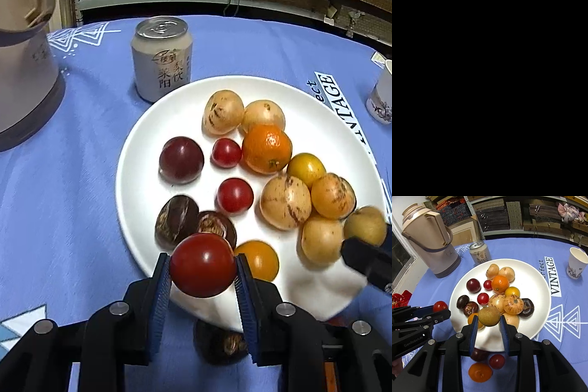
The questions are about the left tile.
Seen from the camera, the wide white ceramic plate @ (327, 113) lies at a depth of 25.8cm.
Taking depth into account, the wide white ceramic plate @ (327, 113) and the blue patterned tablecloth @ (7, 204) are 37.2cm apart.
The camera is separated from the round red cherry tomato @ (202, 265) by 10.4cm.
